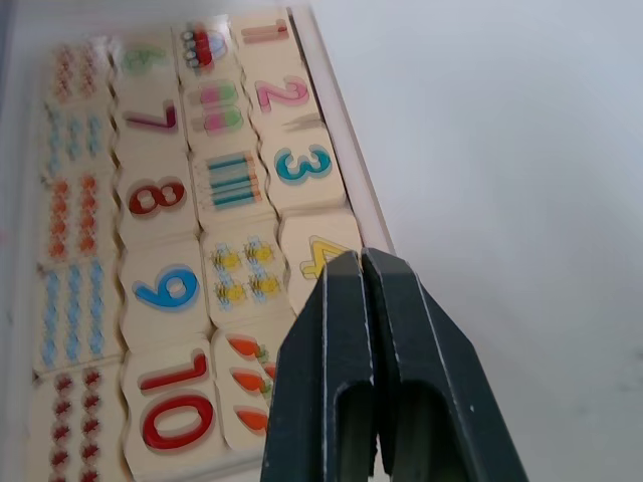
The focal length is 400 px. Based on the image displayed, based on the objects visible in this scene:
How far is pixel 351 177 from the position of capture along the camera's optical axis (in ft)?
0.50

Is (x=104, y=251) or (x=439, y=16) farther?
(x=439, y=16)

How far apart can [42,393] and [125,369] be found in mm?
26

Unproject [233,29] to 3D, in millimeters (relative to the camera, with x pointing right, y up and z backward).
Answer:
(-41, 99, -184)

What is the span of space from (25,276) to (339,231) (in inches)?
4.40

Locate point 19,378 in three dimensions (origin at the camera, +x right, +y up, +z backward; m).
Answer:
(-0.095, -0.044, -0.124)

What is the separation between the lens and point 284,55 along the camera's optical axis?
175 millimetres

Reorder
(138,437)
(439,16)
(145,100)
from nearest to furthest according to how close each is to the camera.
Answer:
(138,437) → (145,100) → (439,16)

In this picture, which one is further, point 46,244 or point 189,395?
point 46,244

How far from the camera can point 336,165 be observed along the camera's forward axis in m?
0.15

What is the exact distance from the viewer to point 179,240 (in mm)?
139

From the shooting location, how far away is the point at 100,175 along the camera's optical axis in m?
0.15

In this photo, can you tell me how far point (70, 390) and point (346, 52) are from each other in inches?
6.66

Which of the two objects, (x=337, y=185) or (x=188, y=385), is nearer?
(x=188, y=385)

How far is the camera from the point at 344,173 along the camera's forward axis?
15.2cm

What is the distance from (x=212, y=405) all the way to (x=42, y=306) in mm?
68

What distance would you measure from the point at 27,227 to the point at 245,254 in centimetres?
8.4

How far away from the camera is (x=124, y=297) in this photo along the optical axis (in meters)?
0.13

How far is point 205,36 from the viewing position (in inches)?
7.16

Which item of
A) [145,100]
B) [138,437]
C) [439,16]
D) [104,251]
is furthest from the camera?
[439,16]

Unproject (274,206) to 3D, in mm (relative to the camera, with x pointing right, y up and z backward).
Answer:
(-17, 12, -145)

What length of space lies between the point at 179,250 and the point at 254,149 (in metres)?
0.05

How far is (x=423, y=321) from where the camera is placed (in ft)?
0.22
